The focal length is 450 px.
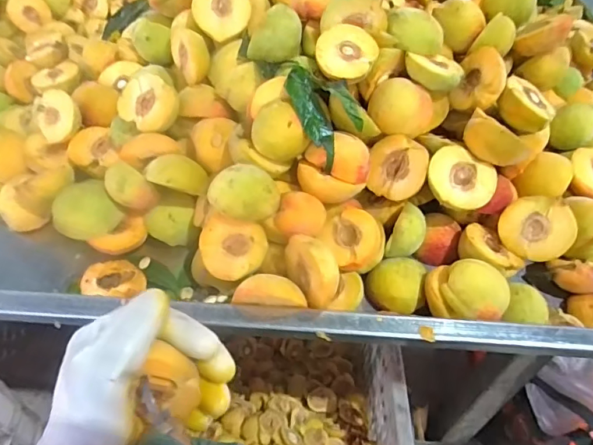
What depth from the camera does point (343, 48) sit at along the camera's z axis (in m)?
0.449

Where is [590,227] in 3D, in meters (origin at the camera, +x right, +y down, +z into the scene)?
(0.292, 0.005, 0.451)

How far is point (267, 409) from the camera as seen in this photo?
25.33 inches

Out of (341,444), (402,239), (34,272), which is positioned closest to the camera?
(402,239)

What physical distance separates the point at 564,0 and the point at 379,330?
0.824 metres

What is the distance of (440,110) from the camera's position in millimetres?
498

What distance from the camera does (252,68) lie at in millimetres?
465

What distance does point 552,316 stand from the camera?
0.432 metres

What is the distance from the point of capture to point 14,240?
0.516m

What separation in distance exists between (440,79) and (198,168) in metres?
0.262

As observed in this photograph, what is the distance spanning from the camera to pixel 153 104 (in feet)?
1.559

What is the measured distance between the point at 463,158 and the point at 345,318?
209 millimetres

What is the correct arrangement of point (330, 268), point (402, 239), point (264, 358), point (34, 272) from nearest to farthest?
point (330, 268)
point (402, 239)
point (34, 272)
point (264, 358)

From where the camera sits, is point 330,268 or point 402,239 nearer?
point 330,268

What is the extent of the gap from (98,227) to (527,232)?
1.434 feet

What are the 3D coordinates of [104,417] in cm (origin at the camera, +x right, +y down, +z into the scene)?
(-11.0, 11.2, 26.0)

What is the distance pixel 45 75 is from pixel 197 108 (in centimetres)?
28.2

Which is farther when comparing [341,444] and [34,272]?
[341,444]

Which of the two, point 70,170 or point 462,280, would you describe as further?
point 70,170

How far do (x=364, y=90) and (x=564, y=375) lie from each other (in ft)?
1.565

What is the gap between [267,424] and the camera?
2.024 ft

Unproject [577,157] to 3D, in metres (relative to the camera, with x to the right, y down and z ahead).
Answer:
(0.316, -0.073, 0.510)

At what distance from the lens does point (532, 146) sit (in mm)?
481
